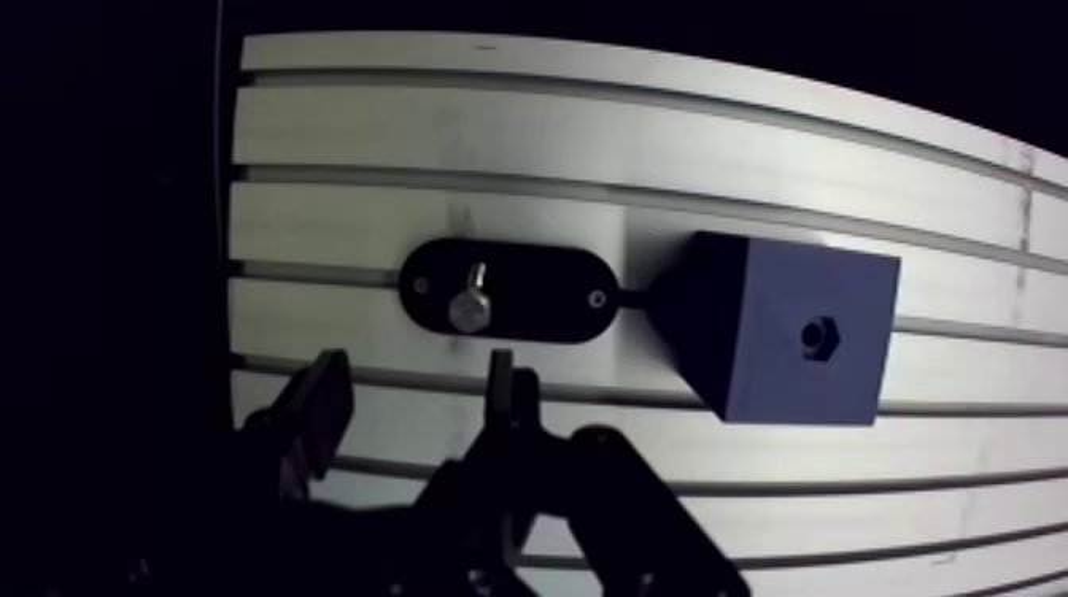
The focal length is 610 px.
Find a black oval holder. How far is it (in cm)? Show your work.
Location: (550, 285)
Edge pixels: (399, 281), (619, 299)
Span in pixels = √((619 - 399)² + (299 - 281)²) = 221 px
Real span ≈ 10.3 cm
Distance from the camera = focal length × real span / span in pixels = 610 × 10.3 / 221 = 28.4 cm
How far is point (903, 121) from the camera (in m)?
0.278
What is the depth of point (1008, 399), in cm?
30.5
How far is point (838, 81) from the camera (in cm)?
27.6
